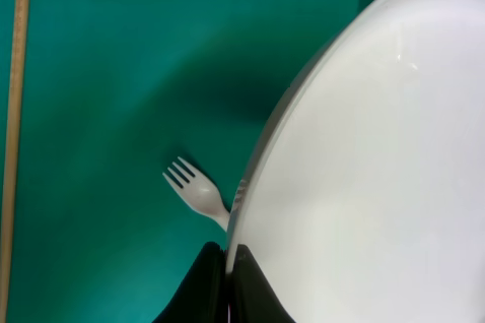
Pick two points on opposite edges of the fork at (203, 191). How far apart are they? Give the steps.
True size ~ 2.6 cm
Edges: (189, 206), (212, 182)
Apparent size = sqrt((212 - 189)**2 + (206 - 182)**2) = 33 px
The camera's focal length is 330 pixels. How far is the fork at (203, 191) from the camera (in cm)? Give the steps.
Distance from the camera = focal length * true size / apparent size = 330 * 2.6 / 33 = 26.0 cm
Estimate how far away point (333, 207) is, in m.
0.107
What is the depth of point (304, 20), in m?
0.266
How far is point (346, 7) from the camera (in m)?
0.275
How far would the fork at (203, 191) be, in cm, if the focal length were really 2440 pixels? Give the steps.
Distance from the camera = focal length * true size / apparent size = 2440 * 2.6 / 33 = 192.2 cm
